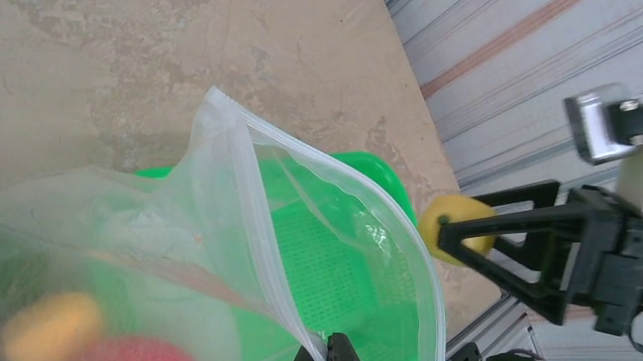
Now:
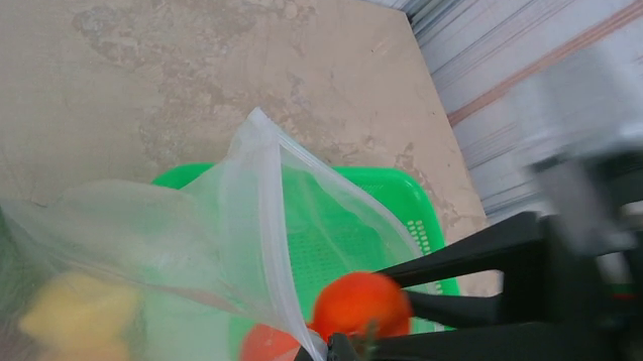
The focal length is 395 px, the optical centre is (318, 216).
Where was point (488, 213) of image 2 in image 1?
[461, 185]
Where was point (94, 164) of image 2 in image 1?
[43, 152]
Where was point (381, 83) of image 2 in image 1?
[351, 55]
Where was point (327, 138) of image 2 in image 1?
[296, 115]
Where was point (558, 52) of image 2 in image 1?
[530, 20]
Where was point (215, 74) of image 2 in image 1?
[173, 49]
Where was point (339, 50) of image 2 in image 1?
[306, 21]
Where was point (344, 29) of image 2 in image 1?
out of view
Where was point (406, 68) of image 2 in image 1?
[377, 38]
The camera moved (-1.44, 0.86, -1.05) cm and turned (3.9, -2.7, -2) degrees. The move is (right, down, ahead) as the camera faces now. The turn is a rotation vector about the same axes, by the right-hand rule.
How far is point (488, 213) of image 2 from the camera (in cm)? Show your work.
In image 1: (461, 185)
Lens distortion: small
Corrected for the turn = (461, 185) rotated by (-3.9, 2.7, 2) degrees = (483, 217)
Disparity in x = 483 - 488 = -5 px, too small to triangulate
Depth ≈ 85.1 cm
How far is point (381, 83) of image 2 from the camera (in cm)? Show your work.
In image 1: (351, 55)
Lens distortion: small
Corrected for the turn = (351, 55) rotated by (-3.9, 2.7, 2) degrees = (374, 86)
Disparity in x = 374 - 381 = -7 px, too small to triangulate
Depth ≈ 72.1 cm
